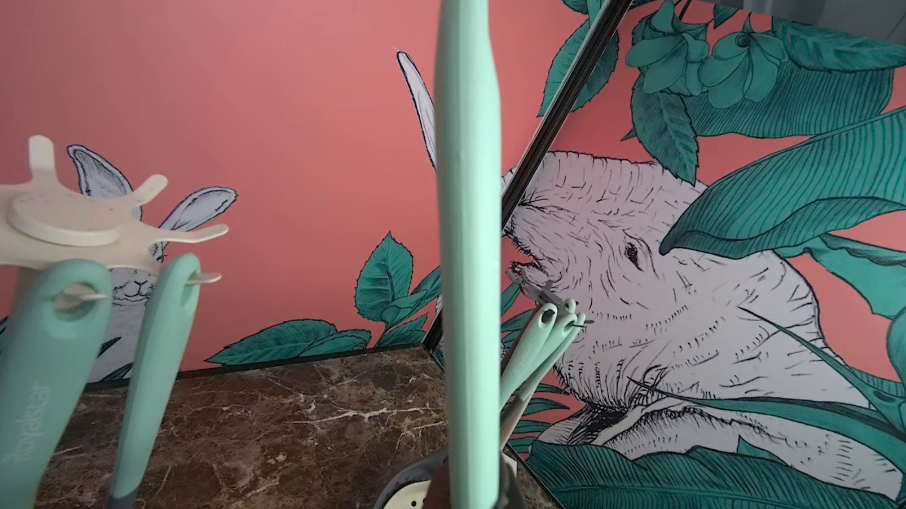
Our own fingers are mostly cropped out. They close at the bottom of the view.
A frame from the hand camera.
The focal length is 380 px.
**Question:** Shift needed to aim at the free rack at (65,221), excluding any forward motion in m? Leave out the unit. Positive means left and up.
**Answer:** 0.130, 0.046

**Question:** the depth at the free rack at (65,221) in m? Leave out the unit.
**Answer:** 0.121

